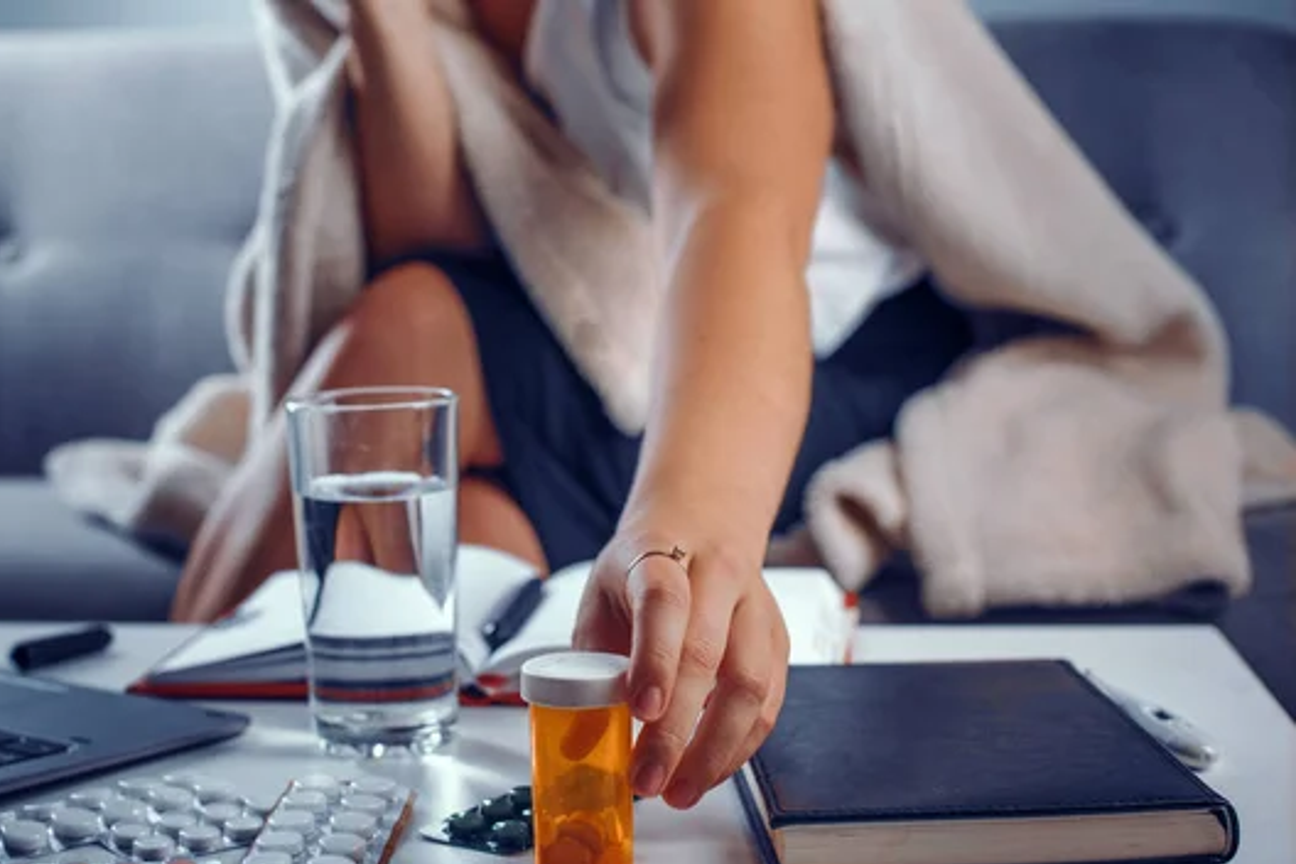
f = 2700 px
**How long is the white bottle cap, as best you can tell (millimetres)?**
33

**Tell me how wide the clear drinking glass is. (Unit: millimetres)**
58

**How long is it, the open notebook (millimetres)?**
304

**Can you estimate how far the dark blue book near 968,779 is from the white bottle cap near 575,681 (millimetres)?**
135

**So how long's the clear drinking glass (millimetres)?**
138

